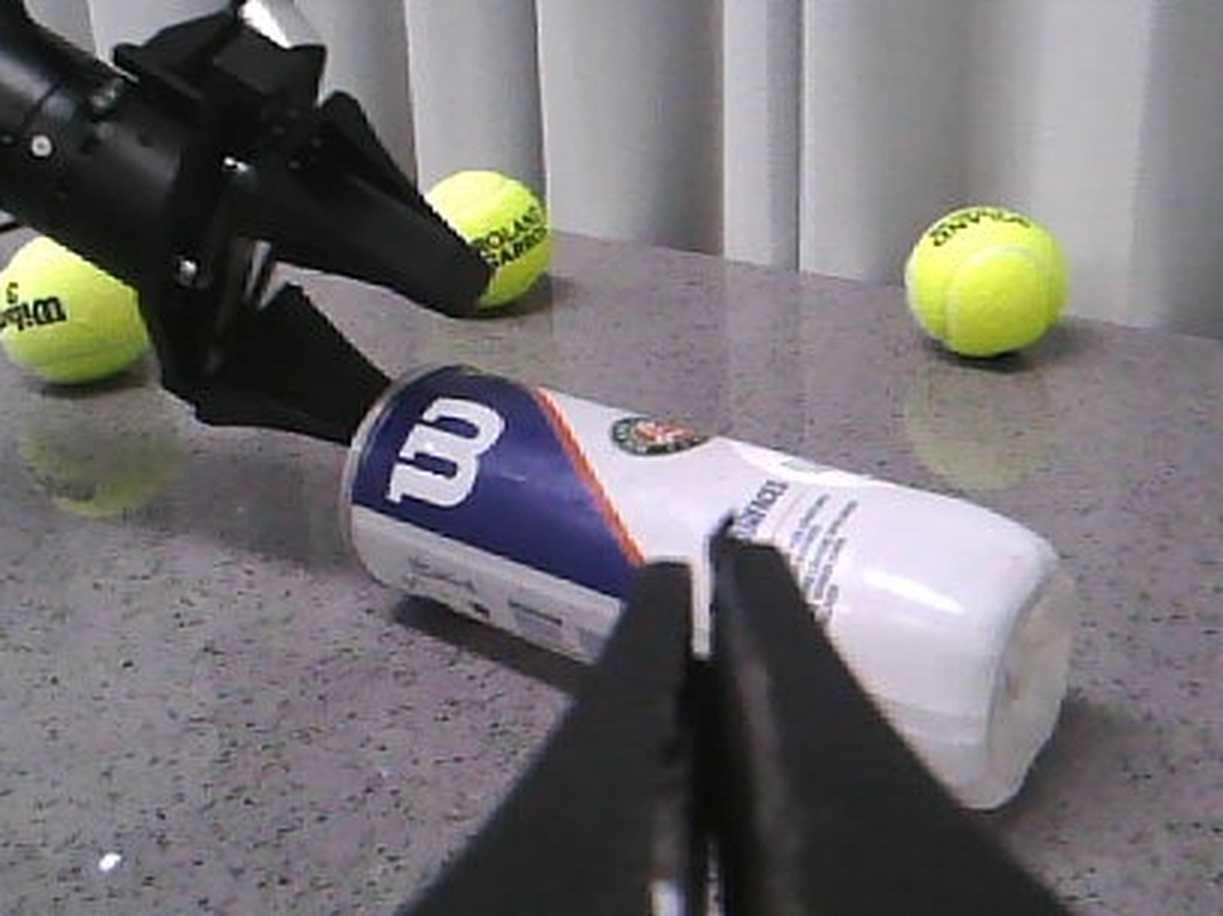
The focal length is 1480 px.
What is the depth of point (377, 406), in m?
0.45
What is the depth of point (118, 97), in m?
0.43
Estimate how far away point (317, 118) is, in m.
0.44
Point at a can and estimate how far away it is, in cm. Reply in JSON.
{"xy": [503, 500], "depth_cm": 40.7}
